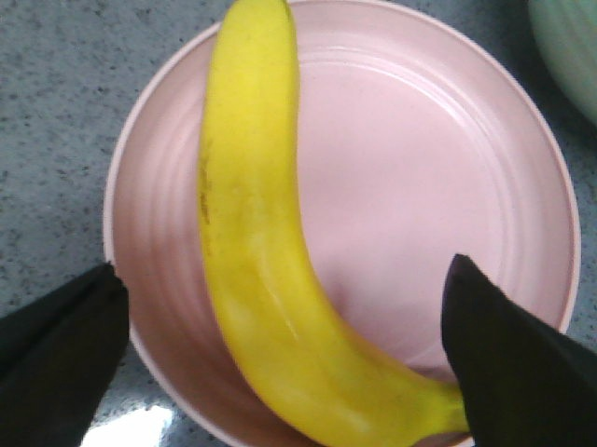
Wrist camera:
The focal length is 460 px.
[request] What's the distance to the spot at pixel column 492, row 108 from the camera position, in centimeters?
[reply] 21.5
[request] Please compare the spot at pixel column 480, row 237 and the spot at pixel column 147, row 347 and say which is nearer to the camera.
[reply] spot at pixel column 147, row 347
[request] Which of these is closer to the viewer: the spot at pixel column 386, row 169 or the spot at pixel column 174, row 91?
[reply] spot at pixel column 174, row 91
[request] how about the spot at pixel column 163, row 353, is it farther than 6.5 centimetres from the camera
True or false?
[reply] True
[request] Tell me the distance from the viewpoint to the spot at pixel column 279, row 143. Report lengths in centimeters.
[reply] 16.0
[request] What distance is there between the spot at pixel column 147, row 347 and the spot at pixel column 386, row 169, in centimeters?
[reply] 12.6
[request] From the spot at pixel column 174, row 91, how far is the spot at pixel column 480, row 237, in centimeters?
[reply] 14.8
